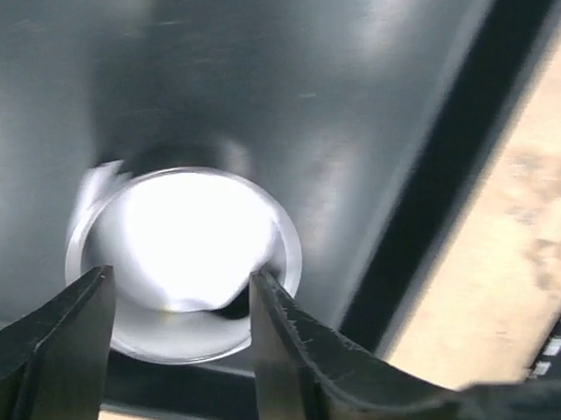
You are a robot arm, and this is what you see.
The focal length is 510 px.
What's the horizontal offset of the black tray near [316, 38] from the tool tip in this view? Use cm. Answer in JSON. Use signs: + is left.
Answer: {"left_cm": -4.8}
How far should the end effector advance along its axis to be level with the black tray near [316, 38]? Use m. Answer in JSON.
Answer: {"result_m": 0.085}
